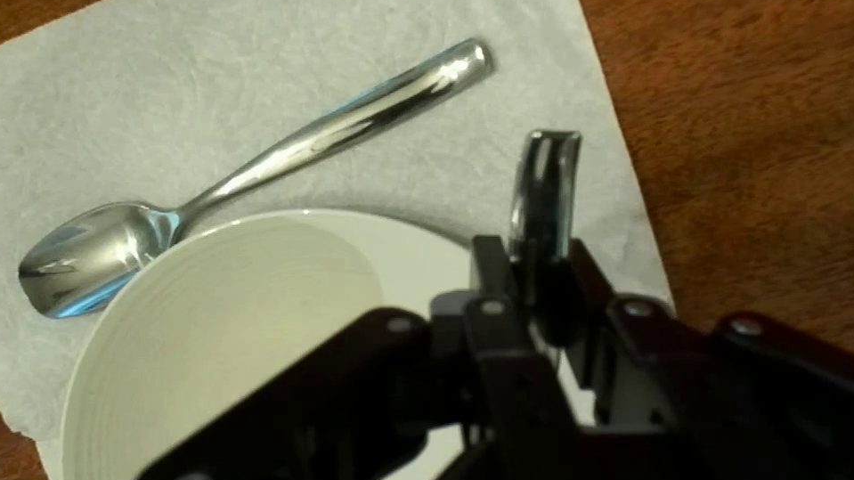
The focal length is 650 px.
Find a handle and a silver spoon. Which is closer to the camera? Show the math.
Handle: pixel (546, 186), depth ≈ 16.1 cm
Silver spoon: pixel (330, 133), depth ≈ 25.0 cm
Comparison: 16.1 < 25.0
Closer: handle
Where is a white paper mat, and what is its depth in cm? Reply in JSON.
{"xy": [233, 57], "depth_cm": 26.3}
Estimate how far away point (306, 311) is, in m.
0.26
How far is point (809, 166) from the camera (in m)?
0.23
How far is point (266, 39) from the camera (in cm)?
26.0
